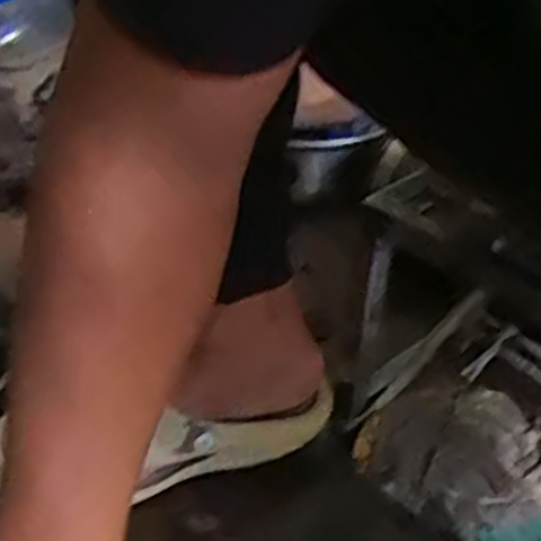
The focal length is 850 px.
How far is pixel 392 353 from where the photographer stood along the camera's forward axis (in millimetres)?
760

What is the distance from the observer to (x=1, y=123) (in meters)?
1.06

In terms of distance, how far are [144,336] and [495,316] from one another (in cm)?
55.6

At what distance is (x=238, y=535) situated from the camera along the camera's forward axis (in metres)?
0.62

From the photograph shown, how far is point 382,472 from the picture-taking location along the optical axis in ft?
2.20

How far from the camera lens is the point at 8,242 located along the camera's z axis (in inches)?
39.70

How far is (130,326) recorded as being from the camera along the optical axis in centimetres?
33.8

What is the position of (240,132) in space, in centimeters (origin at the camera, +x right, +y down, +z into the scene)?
(-1.2, -5.1, 33.4)

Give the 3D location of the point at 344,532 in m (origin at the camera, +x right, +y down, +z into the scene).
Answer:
(0.056, 0.197, 0.626)

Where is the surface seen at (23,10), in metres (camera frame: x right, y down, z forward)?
(-0.378, -0.391, 1.349)

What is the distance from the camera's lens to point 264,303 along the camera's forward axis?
23.31 inches

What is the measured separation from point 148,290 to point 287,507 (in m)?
0.36

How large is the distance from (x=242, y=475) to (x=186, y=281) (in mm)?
356

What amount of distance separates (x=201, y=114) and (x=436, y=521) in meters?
0.43

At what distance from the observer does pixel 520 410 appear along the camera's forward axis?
2.443 ft

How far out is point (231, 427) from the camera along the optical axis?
61.8 centimetres
